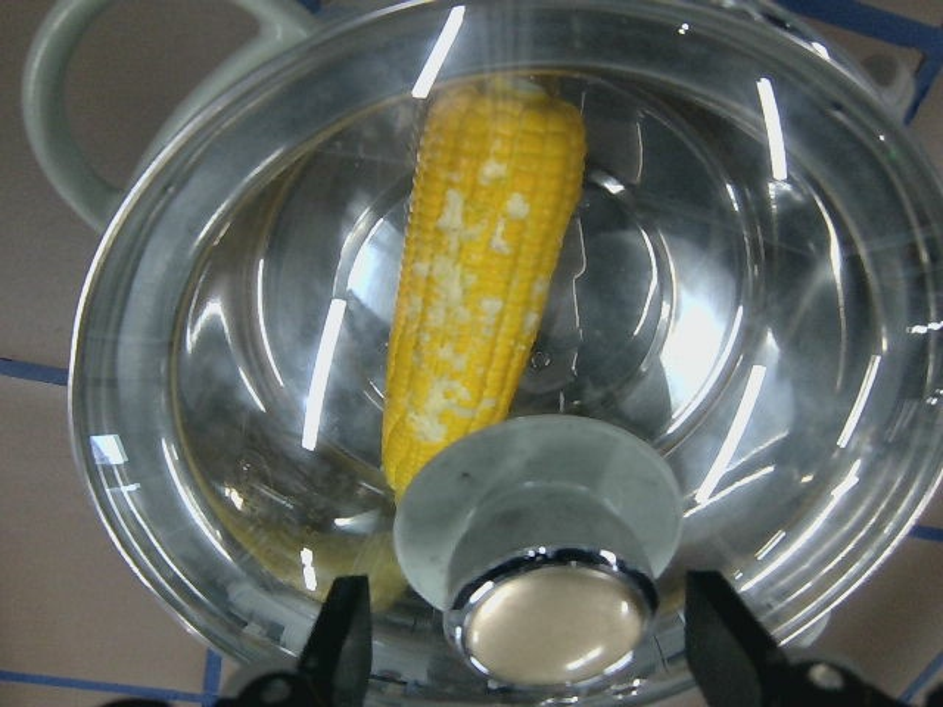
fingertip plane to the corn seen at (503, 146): 38 mm
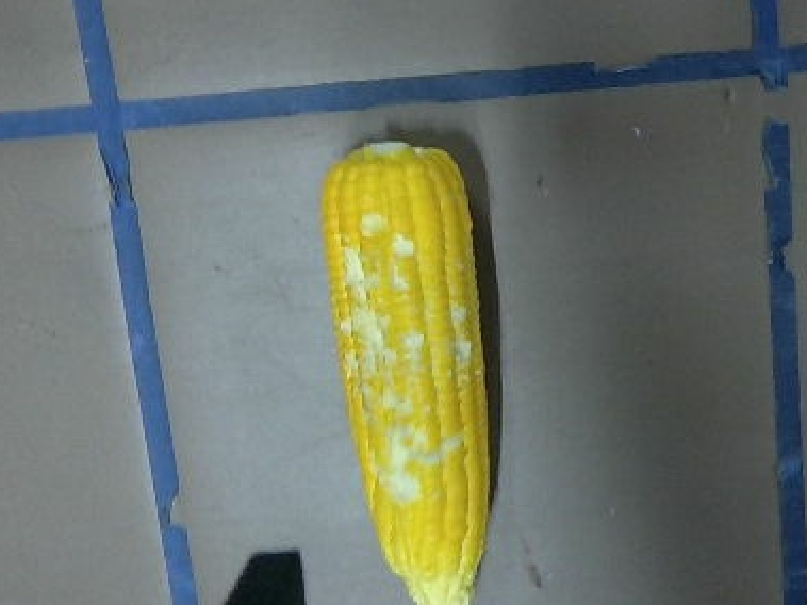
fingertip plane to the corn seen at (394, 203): 153 mm
